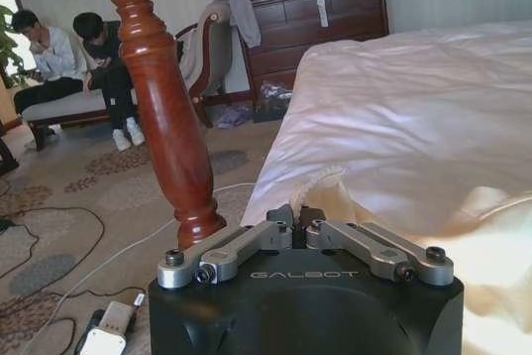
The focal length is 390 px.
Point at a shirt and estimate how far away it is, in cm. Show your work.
Position in the image: (63, 60)
Edge pixels: (59, 27), (61, 76)
Size in the image = sqrt((61 - 59)**2 + (76 - 27)**2) = 49 px
Actual size ~ 43.2 cm
Distance = focal length * actual size / size in the image = 390 * 43.2 / 49 = 343.8 cm
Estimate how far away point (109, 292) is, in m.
1.380
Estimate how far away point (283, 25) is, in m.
3.039
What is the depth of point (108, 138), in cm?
333.3
